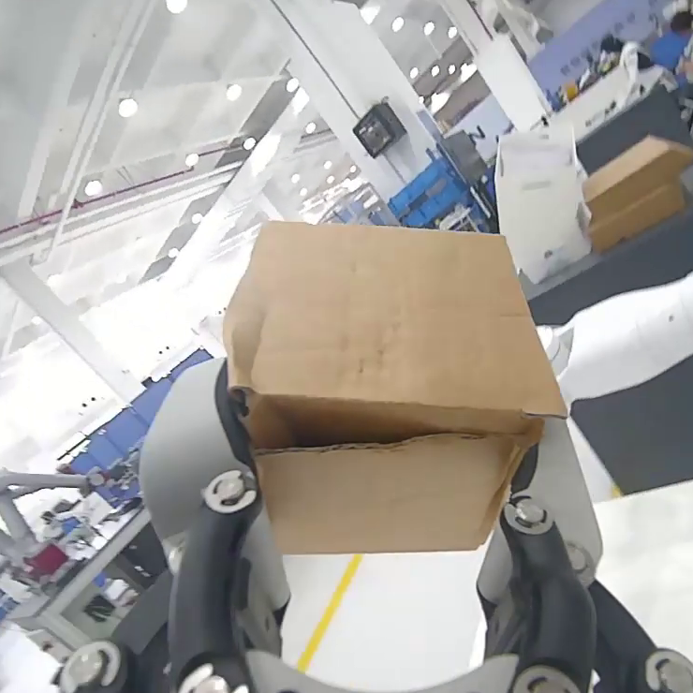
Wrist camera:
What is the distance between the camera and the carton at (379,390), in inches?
3.9in

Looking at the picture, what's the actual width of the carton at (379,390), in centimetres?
7.4cm

